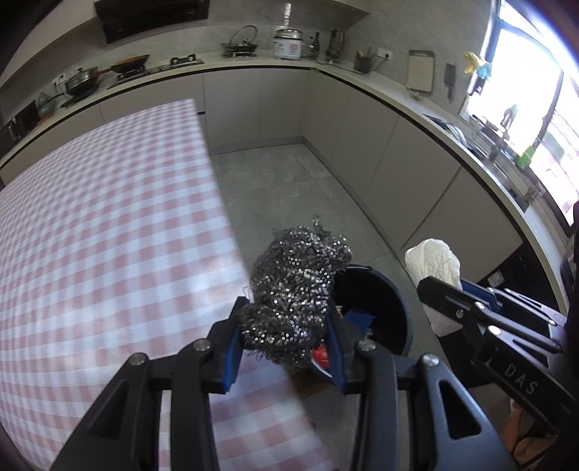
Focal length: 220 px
Give me the depth of pixel (453, 240).
[A] 0.572 m
[B] 0.390 m
[C] 0.841 m
[D] 0.265 m
C
Could you estimate how far pixel (390, 132) is from the camera?
[A] 0.997 m
[B] 0.575 m
A
Pixel (383, 326) — depth?
[A] 0.665 m
[B] 0.992 m
[C] 0.445 m
C
Is the steel-wool scrubber at (299, 290) or is the checkered tabletop at (108, 217) the farther one from the camera?
[A] the steel-wool scrubber
[B] the checkered tabletop
B
